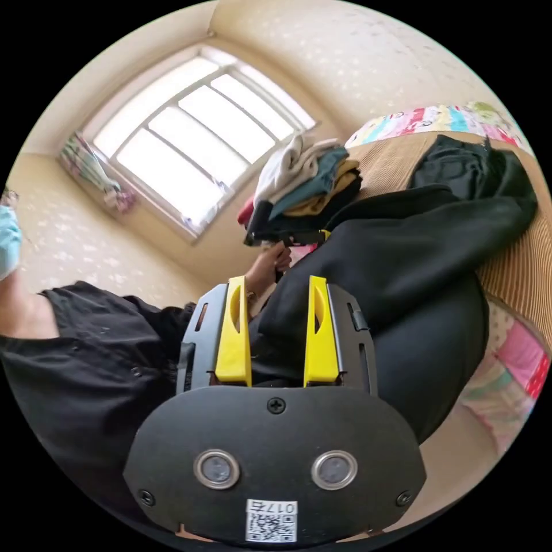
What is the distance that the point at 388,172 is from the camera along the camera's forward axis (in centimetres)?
43.0

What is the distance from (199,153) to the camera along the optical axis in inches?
46.04

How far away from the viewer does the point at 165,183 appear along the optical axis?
1.15m

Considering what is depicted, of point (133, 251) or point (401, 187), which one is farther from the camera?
point (133, 251)

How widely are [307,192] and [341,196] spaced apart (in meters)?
0.14

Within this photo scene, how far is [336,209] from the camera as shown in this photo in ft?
1.42

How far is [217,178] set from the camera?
4.306ft

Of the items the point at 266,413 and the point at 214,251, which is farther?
the point at 214,251

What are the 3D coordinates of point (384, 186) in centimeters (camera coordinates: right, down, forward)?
(36.7, -32.4, 41.8)

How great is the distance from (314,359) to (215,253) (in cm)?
147.9

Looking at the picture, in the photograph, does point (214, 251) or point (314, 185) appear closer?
point (314, 185)

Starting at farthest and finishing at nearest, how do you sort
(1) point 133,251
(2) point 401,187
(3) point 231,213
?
(3) point 231,213, (1) point 133,251, (2) point 401,187

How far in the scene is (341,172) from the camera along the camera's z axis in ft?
1.34

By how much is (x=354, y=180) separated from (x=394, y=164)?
0.776 feet

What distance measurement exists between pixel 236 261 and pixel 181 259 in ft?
1.68

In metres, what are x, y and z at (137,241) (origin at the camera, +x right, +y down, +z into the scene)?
(-1.160, -0.330, 1.025)

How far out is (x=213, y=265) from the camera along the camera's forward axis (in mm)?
1426

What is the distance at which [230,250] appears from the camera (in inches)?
56.11

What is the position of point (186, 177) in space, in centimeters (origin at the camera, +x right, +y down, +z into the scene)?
(-86.0, -98.7, 121.2)

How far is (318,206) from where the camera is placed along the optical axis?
1.376ft

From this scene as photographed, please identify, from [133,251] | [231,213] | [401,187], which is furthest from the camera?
[231,213]

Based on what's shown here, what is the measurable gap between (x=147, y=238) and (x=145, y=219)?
0.546 ft

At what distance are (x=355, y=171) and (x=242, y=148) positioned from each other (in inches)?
56.45
